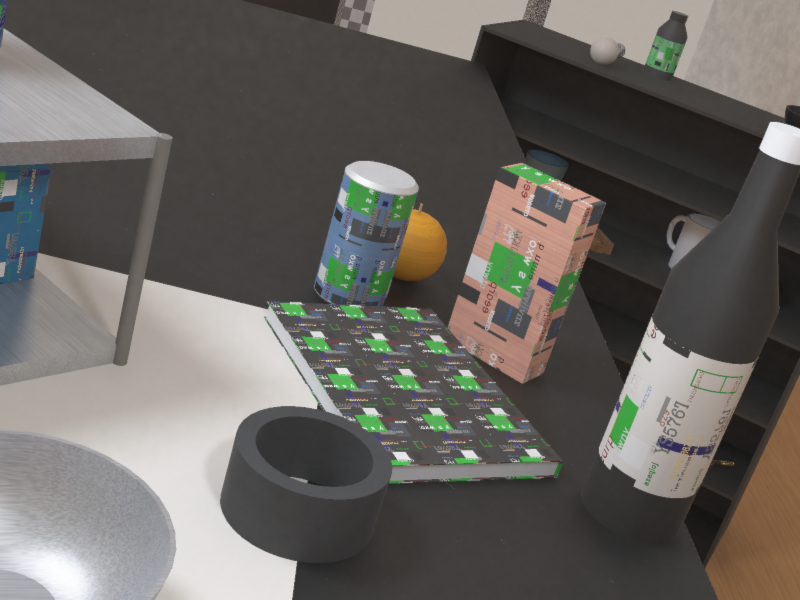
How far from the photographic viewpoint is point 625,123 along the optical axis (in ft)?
7.278

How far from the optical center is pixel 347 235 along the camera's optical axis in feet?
3.347

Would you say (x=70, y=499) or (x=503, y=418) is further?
(x=503, y=418)

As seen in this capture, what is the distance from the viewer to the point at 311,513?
703 mm

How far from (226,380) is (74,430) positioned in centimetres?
14.0

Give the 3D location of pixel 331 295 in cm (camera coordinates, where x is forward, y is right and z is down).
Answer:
(104.4, -6.0, -0.4)

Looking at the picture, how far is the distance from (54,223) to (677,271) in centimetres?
55.5

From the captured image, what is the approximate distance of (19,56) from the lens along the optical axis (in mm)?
864

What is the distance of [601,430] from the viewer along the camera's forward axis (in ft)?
3.211

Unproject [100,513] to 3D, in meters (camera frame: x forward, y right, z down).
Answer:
(0.655, -0.165, 0.118)

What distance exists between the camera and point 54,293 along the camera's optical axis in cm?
90.1

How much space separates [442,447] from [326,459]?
10.2 centimetres

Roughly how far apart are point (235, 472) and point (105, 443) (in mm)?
104

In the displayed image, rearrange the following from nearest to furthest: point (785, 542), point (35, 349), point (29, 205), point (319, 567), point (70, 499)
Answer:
point (70, 499), point (319, 567), point (35, 349), point (29, 205), point (785, 542)

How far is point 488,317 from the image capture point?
102.1 cm

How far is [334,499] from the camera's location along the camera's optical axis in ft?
2.303

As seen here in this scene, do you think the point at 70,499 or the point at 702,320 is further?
the point at 702,320

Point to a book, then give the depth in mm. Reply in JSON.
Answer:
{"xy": [411, 392], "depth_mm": 914}
